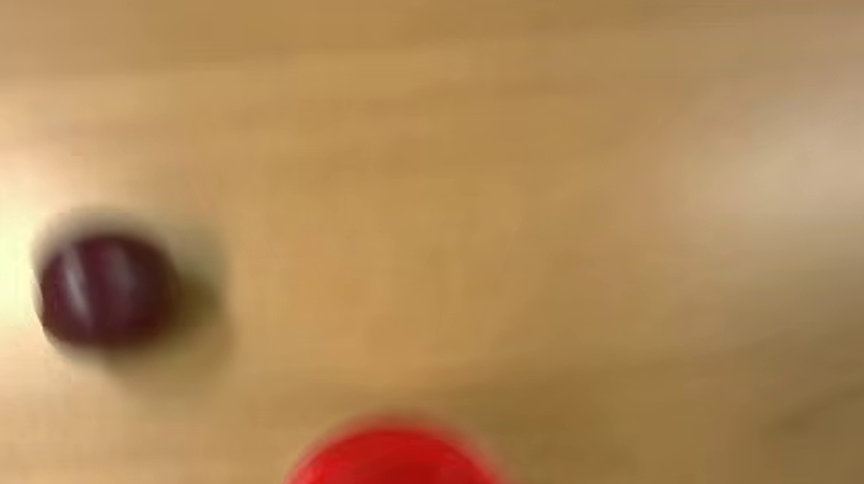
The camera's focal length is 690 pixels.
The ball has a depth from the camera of 24.9 centimetres.
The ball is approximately 4.8 centimetres in width.
